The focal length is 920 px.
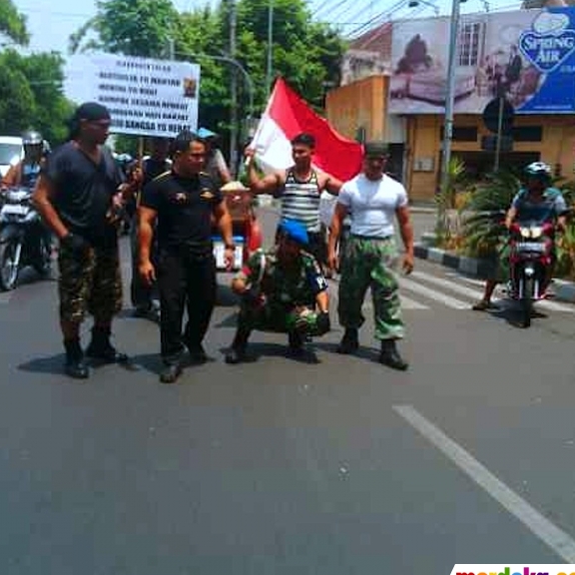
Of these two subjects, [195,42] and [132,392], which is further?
[195,42]

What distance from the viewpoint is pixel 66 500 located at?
418 centimetres

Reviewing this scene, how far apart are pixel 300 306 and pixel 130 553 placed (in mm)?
3767

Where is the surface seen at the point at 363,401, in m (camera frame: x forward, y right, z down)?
(6.01, 0.50, 0.75)

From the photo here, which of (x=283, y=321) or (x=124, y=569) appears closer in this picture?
(x=124, y=569)

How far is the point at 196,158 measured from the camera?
6404 mm

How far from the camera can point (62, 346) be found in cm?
741

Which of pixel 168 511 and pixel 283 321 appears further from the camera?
pixel 283 321

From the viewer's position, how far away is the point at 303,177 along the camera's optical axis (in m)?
7.73

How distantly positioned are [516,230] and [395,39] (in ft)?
91.2

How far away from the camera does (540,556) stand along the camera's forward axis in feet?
12.2

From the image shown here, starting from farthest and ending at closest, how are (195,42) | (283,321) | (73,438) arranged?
(195,42) → (283,321) → (73,438)

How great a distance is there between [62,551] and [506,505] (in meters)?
2.01

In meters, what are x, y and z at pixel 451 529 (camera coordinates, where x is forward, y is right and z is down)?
(3.96, 0.71, 1.04)

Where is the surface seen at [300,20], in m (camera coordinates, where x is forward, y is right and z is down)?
(42.41, 0.62, -12.36)

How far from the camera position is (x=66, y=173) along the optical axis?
20.7 ft

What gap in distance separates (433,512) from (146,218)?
321 cm

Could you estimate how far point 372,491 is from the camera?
14.4ft

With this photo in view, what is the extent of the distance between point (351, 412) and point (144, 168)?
380 cm

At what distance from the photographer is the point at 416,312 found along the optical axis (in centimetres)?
996

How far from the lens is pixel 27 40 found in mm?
54357

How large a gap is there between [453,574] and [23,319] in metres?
5.93

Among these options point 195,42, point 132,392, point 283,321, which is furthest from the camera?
point 195,42
